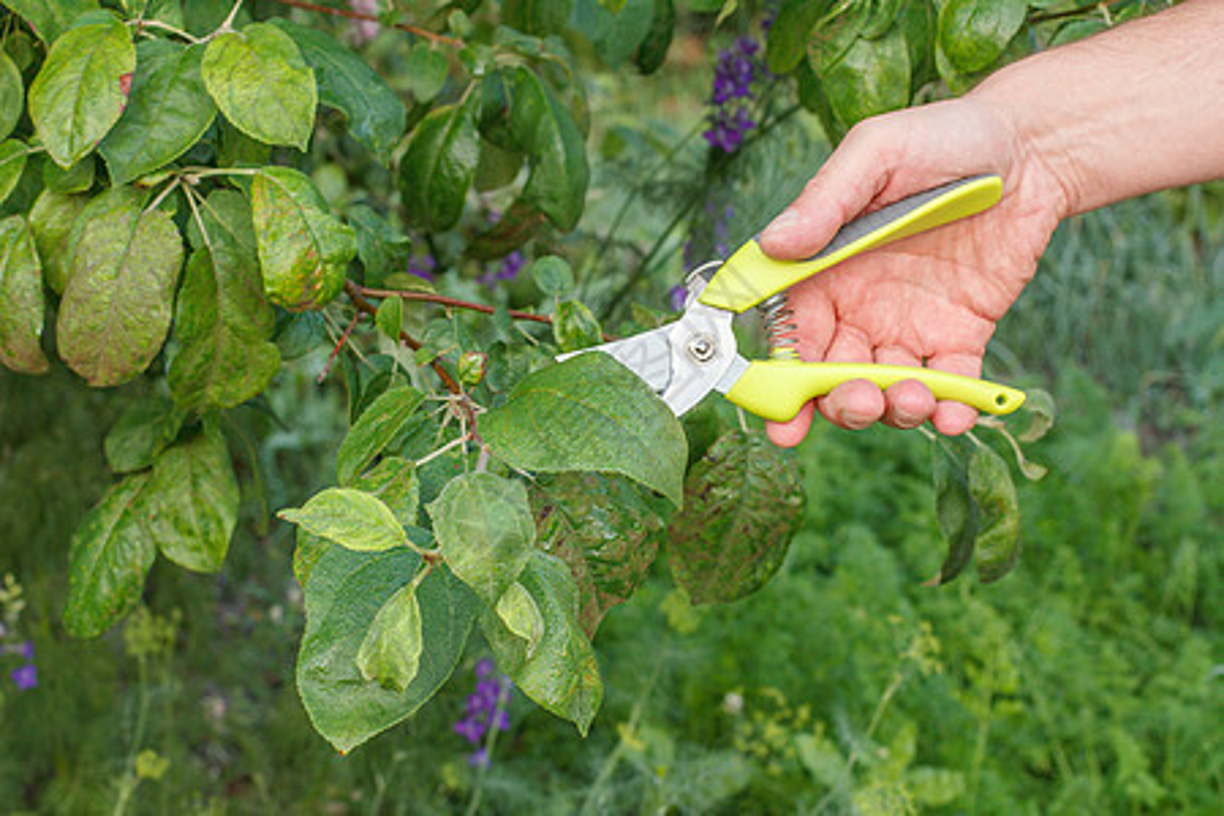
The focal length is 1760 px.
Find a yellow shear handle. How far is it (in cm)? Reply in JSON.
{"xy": [847, 243], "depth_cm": 73.7}
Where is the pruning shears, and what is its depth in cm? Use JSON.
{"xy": [765, 284], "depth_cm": 72.9}
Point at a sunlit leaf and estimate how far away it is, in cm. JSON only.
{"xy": [224, 314], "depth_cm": 65.6}
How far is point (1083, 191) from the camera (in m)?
0.840
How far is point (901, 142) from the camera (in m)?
0.749
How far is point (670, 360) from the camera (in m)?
0.711
